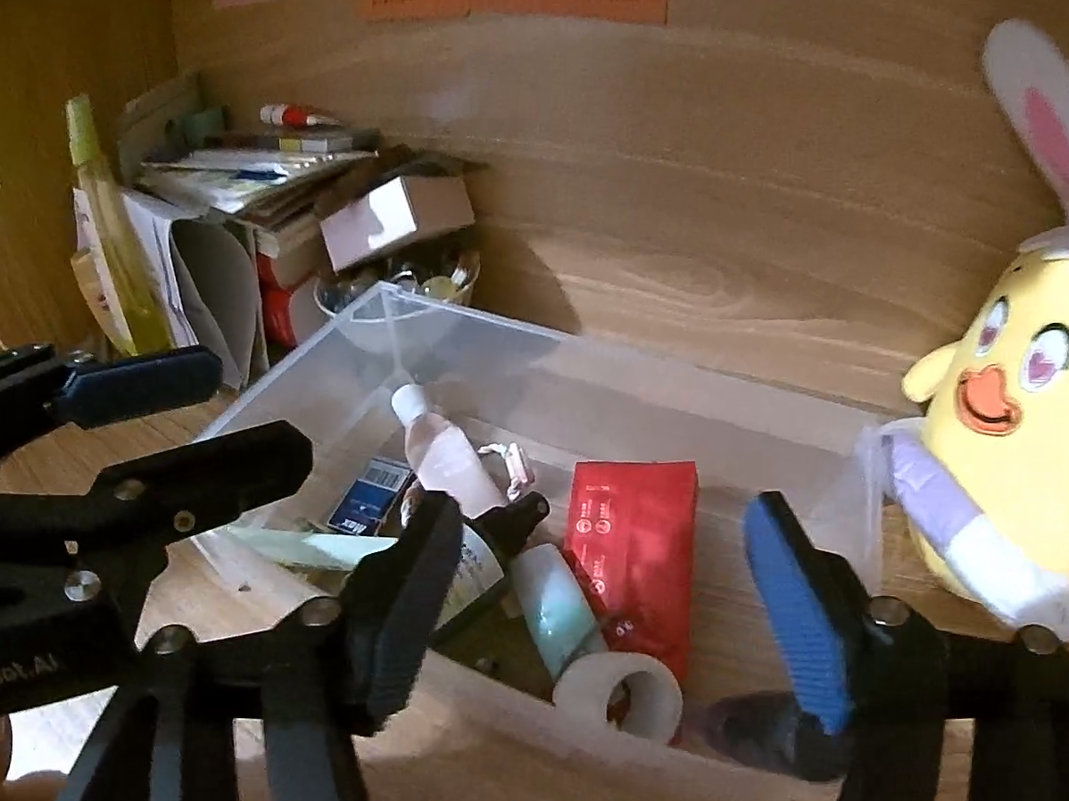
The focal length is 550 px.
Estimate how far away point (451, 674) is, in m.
0.130
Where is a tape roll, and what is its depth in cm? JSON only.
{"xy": [587, 686], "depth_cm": 16.2}
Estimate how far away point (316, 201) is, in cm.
30.4
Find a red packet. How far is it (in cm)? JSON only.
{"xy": [632, 513], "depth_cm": 23.1}
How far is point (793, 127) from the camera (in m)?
0.261
